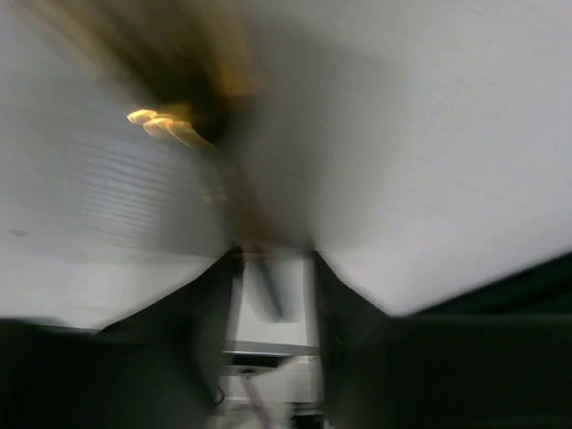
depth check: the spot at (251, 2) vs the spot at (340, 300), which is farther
spot at (340, 300)

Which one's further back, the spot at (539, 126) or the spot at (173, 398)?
spot at (539, 126)

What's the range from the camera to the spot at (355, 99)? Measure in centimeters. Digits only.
8.2

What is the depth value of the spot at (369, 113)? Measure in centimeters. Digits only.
8.5

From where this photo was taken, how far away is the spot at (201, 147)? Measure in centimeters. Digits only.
9.3

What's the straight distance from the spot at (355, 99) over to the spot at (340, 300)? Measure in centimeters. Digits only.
4.6

